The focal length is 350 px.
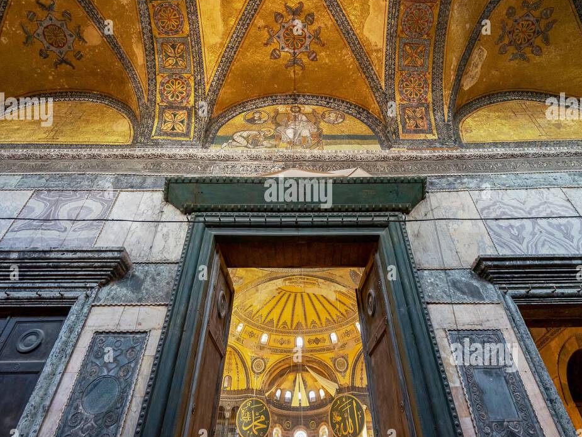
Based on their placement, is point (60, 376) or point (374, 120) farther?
point (374, 120)

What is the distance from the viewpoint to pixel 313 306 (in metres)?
14.6

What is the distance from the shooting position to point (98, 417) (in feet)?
9.42

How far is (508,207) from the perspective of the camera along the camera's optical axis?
4292mm

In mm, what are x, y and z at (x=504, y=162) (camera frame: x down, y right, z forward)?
(-769, 2946, 4811)

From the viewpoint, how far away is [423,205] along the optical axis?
4.38m

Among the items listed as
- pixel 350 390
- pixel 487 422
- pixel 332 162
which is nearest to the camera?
pixel 487 422

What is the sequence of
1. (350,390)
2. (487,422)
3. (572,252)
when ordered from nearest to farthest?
1. (487,422)
2. (572,252)
3. (350,390)

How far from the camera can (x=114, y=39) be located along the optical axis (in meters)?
5.58

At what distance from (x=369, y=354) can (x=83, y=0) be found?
21.1 feet

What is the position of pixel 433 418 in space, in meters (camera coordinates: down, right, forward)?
(1.62, 1.16, 2.83)

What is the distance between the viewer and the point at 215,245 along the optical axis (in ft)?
13.5

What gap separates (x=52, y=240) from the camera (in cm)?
401

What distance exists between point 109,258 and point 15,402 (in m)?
1.42

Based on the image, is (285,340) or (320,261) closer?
(320,261)

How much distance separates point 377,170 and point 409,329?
2.38 metres

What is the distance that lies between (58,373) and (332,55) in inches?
218

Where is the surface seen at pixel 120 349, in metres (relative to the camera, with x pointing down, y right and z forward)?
(1.19, -1.55, 3.24)

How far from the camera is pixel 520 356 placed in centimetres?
317

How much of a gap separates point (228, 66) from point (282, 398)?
15.8 metres

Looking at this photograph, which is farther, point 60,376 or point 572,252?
point 572,252

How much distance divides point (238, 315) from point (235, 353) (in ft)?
7.12

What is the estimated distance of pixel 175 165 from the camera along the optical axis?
4951mm
